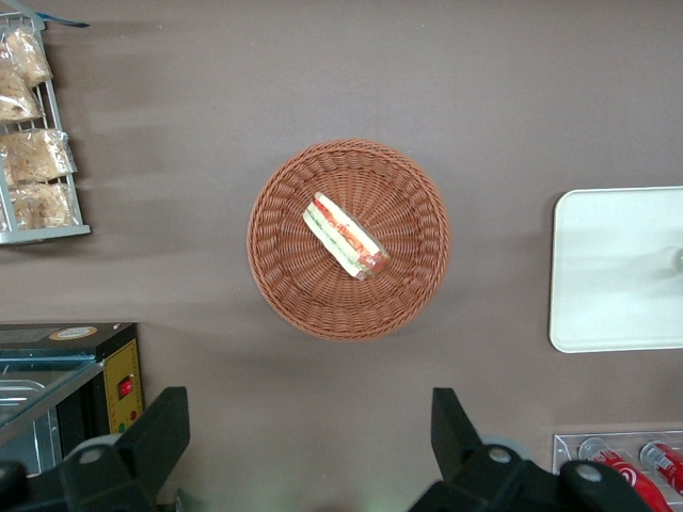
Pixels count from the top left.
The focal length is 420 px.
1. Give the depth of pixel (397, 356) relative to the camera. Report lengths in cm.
65.2 cm
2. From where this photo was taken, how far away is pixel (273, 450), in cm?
67.0 cm
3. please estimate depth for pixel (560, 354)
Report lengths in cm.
65.9 cm
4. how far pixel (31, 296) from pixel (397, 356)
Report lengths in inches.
22.4 in
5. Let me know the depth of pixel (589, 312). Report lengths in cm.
64.4 cm
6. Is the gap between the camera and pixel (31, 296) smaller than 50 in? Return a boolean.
true
